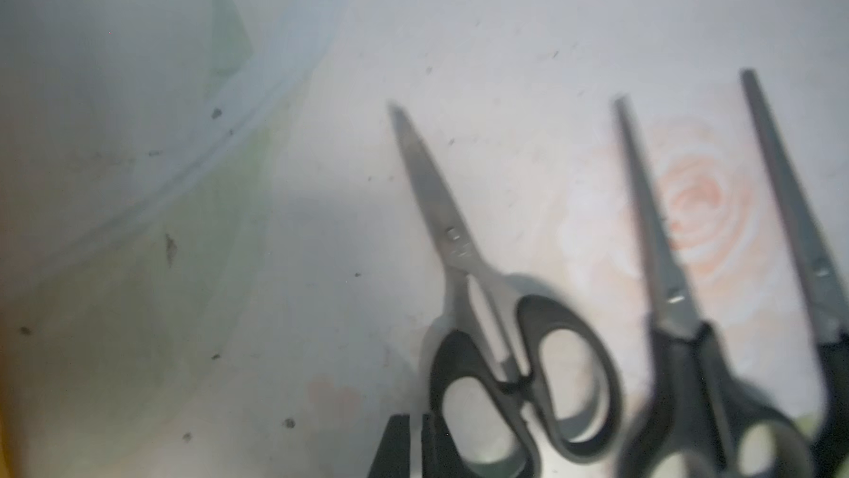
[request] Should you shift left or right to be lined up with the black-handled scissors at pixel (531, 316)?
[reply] Right
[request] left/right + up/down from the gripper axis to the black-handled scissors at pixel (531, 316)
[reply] 36 millimeters to the right, 22 millimeters up
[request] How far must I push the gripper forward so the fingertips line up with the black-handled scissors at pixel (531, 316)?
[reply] 15 millimeters
